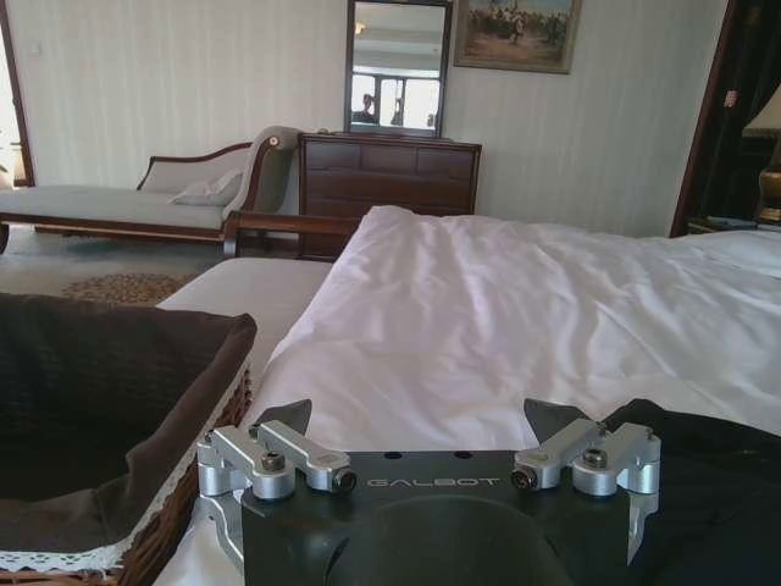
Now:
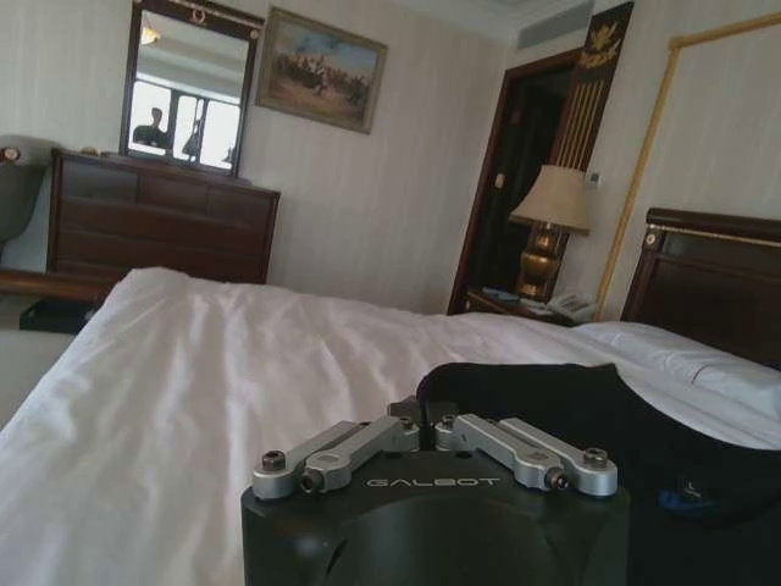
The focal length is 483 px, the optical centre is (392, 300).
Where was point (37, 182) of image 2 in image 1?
[288, 162]
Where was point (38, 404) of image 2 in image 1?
[341, 269]
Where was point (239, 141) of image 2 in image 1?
[441, 102]
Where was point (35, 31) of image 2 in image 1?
[281, 42]
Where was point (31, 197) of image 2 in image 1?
[285, 176]
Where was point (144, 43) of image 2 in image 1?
[356, 34]
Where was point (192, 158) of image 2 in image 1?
[400, 126]
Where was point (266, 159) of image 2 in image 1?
[466, 116]
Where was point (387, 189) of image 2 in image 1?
[590, 129]
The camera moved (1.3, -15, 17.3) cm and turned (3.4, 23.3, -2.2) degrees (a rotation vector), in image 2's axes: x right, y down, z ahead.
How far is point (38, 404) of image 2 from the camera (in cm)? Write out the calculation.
In image 1: (341, 269)
Lens distortion: small
Without the rotation = (341, 269) rotated by (-3.4, -23.3, 2.2) degrees = (122, 289)
Disparity in y = 289 − 404 = -115 px
Pixels from centre = 289 − 300 = -11 px
Depth = (focal length × move down − pixels from centre × move ahead) / disparity = (483 × (-15) − (-11) × 17.3) / (-115) = (-7245 − (-190.3)) / (-115) = -7054.7 / (-115) = 61.3 cm
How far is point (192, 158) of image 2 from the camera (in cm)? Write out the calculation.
In image 1: (400, 126)
Lens distortion: small
Without the rotation = (400, 126) rotated by (-3.4, -23.3, 2.2) degrees = (202, 143)
Disparity in y = 143 − 158 = -15 px
Pixels from centre = 143 − 300 = -157 px
Depth = (focal length × move down − pixels from centre × move ahead) / disparity = (483 × (-15) − (-157) × 17.3) / (-15) = (-7245 − (-2716.1)) / (-15) = -4528.9 / (-15) = 301.9 cm
